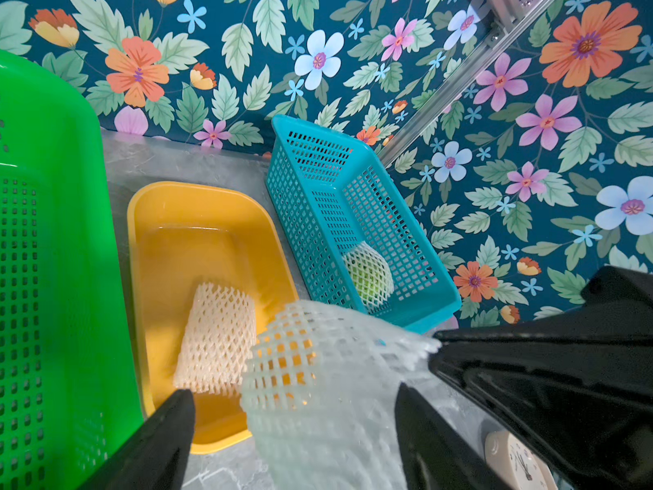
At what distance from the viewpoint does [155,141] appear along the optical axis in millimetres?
389

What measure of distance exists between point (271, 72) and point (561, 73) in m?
0.527

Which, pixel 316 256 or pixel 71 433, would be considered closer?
pixel 71 433

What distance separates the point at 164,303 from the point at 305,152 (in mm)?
329

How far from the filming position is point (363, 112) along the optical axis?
0.584 m

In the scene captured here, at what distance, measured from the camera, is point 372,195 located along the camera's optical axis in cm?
57.3

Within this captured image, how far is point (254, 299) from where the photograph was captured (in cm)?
34.1

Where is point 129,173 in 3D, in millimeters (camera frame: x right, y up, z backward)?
(-255, 87, -331)

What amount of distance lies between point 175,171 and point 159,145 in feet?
0.161

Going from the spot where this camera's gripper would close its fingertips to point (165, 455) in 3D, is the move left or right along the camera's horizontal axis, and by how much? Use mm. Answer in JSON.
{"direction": "left", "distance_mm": 29}

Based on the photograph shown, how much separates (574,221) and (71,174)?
763 mm

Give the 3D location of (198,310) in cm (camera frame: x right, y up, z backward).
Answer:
(-13.3, -6.4, -27.2)

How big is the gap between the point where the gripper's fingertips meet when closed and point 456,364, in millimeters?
68

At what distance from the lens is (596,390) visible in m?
0.103

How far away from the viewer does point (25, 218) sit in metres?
0.232

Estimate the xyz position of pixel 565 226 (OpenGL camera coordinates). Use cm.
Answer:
(45.1, 3.2, -56.8)

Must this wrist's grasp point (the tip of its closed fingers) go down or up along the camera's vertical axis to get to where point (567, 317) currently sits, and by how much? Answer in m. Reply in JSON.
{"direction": "up", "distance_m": 0.025}

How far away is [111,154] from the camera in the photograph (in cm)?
32.9

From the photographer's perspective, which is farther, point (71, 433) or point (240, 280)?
point (240, 280)

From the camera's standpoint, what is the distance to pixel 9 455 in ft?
0.538

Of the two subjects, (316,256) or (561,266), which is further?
(561,266)

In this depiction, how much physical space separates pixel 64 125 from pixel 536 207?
748 mm

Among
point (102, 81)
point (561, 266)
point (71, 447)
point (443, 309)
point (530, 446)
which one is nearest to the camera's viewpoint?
point (530, 446)

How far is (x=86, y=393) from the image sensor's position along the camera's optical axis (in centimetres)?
16.5

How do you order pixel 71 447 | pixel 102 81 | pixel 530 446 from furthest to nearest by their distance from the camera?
pixel 102 81 → pixel 71 447 → pixel 530 446

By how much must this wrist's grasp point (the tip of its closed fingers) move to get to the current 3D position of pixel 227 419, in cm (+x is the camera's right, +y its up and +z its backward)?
(-8.2, -9.9, -14.7)

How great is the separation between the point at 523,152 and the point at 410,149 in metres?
0.240
